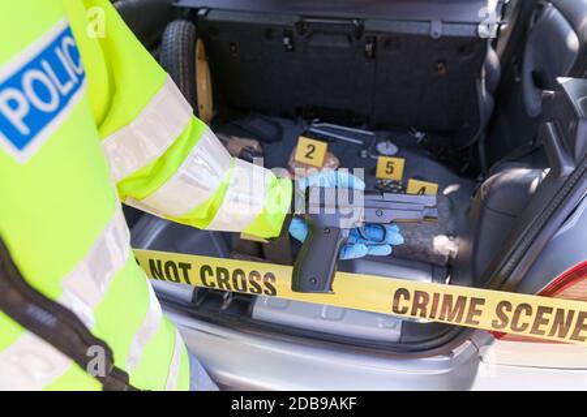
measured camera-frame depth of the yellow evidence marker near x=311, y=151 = 53 inches.
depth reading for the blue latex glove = 35 inches.
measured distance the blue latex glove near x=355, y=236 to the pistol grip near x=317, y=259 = 3 inches.
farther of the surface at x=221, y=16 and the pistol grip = The surface at x=221, y=16.
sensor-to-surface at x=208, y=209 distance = 31 inches.
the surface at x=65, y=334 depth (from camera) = 24 inches.
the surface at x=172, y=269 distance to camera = 36 inches.
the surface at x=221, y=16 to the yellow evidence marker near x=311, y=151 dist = 12 inches.
